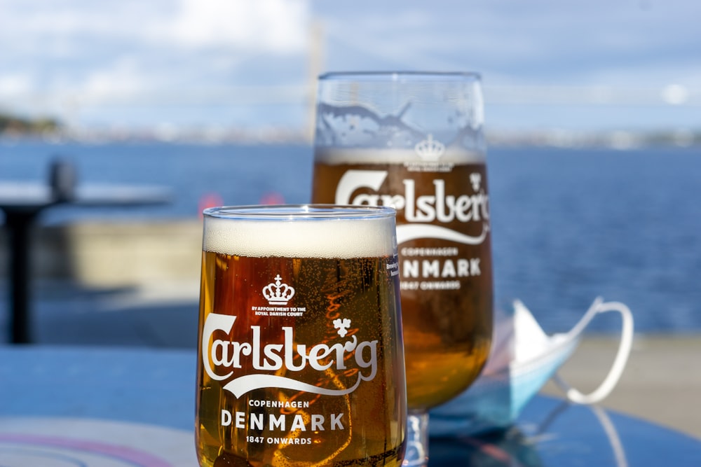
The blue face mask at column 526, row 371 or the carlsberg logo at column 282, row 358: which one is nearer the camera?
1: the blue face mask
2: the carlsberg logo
2
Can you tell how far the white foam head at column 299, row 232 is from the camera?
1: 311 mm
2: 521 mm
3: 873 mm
2
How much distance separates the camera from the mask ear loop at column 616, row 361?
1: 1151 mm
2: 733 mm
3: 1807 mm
2
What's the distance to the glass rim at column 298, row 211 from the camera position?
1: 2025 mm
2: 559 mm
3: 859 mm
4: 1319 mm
2
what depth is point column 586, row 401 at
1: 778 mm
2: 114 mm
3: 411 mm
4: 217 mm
1
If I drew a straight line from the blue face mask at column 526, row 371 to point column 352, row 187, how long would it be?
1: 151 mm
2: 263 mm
1
